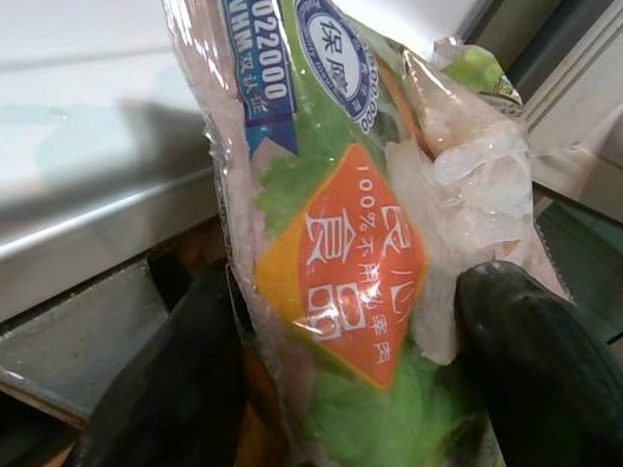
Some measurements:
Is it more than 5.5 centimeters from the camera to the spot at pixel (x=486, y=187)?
yep

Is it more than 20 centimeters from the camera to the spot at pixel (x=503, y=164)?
nope

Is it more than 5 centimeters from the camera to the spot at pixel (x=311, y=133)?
yep

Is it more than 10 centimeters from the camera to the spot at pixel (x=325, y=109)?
nope

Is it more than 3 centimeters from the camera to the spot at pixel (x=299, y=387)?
yep

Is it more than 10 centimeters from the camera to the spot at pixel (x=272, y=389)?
nope

